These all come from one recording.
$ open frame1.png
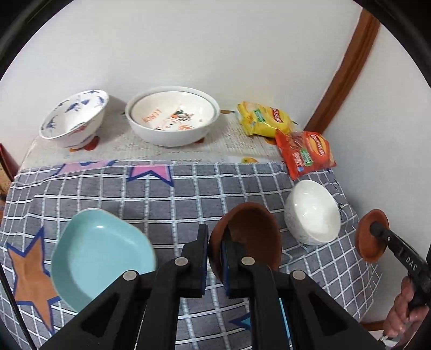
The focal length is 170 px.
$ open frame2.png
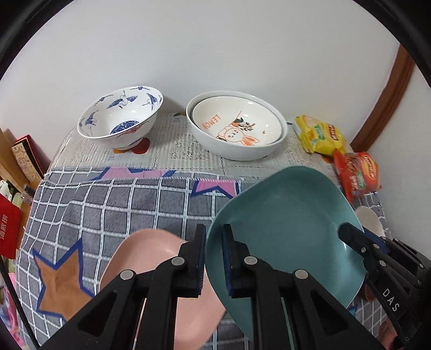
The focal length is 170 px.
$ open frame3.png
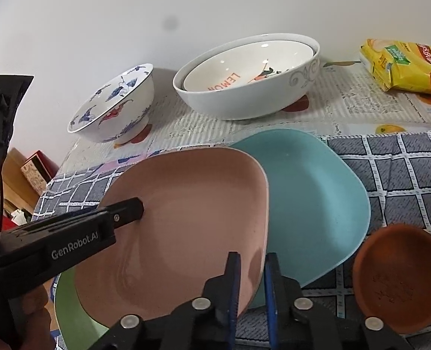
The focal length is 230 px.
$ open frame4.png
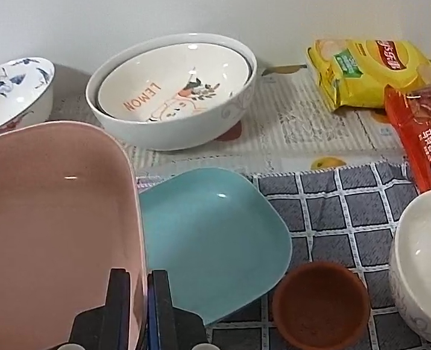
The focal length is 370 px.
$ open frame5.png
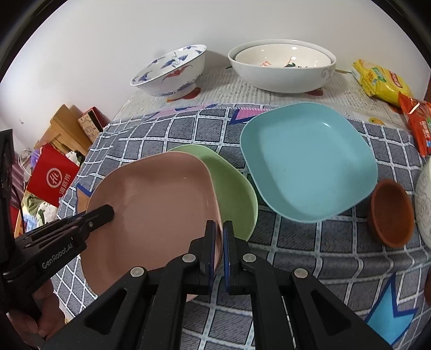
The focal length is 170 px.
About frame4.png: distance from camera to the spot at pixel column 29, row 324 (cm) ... 12.8
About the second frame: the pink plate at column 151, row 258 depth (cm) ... 18.8
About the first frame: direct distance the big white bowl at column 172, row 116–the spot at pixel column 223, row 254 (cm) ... 36.5
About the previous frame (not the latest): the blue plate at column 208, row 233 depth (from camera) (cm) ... 32.6
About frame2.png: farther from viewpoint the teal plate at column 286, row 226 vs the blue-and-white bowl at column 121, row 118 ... blue-and-white bowl
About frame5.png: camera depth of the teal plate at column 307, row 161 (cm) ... 16.8
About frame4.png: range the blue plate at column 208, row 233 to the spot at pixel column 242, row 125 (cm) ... 15.5
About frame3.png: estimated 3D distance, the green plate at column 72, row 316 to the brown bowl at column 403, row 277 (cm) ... 29.4
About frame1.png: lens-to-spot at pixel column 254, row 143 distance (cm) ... 38.7
